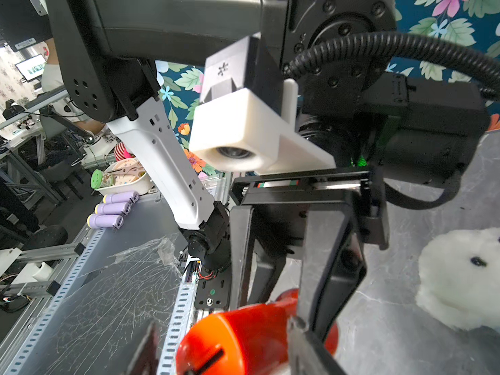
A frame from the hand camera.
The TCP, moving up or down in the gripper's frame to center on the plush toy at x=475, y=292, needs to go 11.4 cm down.
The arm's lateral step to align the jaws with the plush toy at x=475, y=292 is 28.8 cm to the right.
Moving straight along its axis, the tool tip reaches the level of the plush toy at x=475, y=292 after 12.6 cm.
